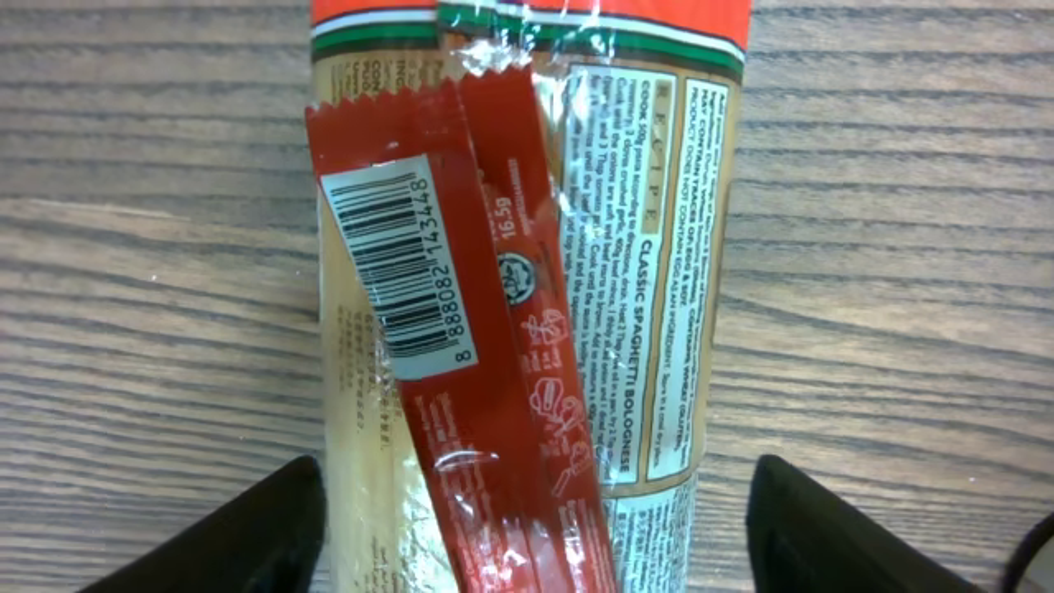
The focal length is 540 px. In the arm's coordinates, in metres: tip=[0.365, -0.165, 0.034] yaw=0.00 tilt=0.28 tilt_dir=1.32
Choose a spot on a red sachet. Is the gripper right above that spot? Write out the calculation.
Red sachet: at (496, 430)
Where the gripper would land: (524, 487)
Offset right in the image ~ -0.005 m
Offset up in the image ~ 0.012 m
Image right, in the arm's axes = (cos(yaw), sin(yaw)) = (cos(0.00), sin(0.00)) = (1.000, 0.000)
Image up, in the arm's axes = (-sin(yaw), cos(yaw)) = (0.000, 1.000)
Move = offset right * image right + offset up * image up = -0.005 * (1.000, 0.000) + 0.012 * (0.000, 1.000) = (-0.005, 0.012) m
Goal = tip + move = (0.365, -0.165) + (-0.005, 0.012) = (0.360, -0.153) m
Distance to move = sqrt((-0.005)**2 + 0.012**2) = 0.013 m
Lined up (within 0.02 m)? 0.013 < 0.02, so yes
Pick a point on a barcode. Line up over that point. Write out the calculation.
Barcode: at (387, 266)
Where the gripper would land: (524, 487)
Offset right in the image ~ -0.022 m
Offset up in the image ~ 0.040 m
Image right, in the arm's axes = (cos(yaw), sin(yaw)) = (cos(0.00), sin(0.00)) = (1.000, 0.000)
Image up, in the arm's axes = (-sin(yaw), cos(yaw)) = (0.000, 1.000)
Move = offset right * image right + offset up * image up = -0.022 * (1.000, 0.000) + 0.040 * (0.000, 1.000) = (-0.022, 0.040) m
Goal = tip + move = (0.365, -0.165) + (-0.022, 0.040) = (0.343, -0.125) m
Distance to move = sqrt((-0.022)**2 + 0.040**2) = 0.046 m
Lined up before moving (within 0.02 m)? 0.046 >= 0.02, so no
